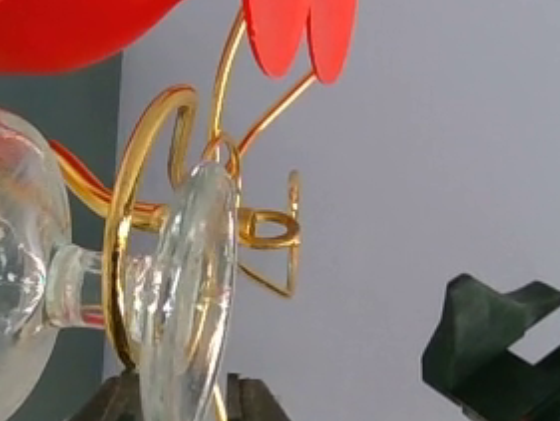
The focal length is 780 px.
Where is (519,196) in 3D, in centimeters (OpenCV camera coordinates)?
(23.9, -1.2, 81.1)

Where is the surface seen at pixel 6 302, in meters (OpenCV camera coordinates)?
(-0.057, 0.019, 0.158)

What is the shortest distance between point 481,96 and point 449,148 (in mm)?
60

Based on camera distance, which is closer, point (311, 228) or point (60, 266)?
point (60, 266)

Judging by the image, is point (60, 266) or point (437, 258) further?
point (437, 258)

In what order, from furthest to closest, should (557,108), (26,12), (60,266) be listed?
(557,108) → (26,12) → (60,266)

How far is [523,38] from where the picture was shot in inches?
32.36

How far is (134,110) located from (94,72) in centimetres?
10.7

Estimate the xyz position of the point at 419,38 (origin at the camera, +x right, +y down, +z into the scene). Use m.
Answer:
(0.143, -0.175, 0.844)

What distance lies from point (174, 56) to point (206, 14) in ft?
0.189

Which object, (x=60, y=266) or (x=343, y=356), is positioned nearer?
(x=60, y=266)

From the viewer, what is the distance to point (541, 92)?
32.08 inches

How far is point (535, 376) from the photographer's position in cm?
44.8

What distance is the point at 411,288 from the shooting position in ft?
2.716

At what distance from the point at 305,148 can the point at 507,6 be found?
0.805 ft

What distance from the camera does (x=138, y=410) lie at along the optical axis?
14.0 centimetres

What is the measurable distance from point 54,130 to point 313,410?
1.310 ft

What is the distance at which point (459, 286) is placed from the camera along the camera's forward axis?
1.334 ft

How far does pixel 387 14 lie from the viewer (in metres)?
0.853

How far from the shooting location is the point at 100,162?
82.2 cm

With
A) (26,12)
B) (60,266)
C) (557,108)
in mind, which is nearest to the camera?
(60,266)

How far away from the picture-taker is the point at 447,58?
837 millimetres

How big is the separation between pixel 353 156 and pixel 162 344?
726 millimetres
